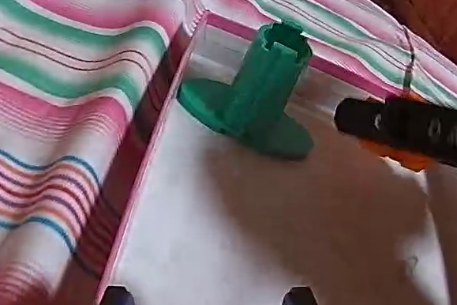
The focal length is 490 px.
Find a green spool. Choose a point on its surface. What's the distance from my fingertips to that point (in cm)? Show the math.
Where the fingertips would meet: at (206, 296), depth ~ 13.1 cm
Green spool: at (254, 104), depth ~ 23.4 cm
Ahead = object depth - fingertip depth = 23.4 - 13.1 = 10.3 cm
Right of the fingertips ~ 2.3 cm
Down from the fingertips ~ -6.6 cm
Distance = sqrt(ahead**2 + right**2 + down**2) = sqrt(10.3**2 + 2.3**2 + (-6.6)**2) = 12.4 cm
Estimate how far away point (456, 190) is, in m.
0.27
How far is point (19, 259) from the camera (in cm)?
15.1
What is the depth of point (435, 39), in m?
0.53
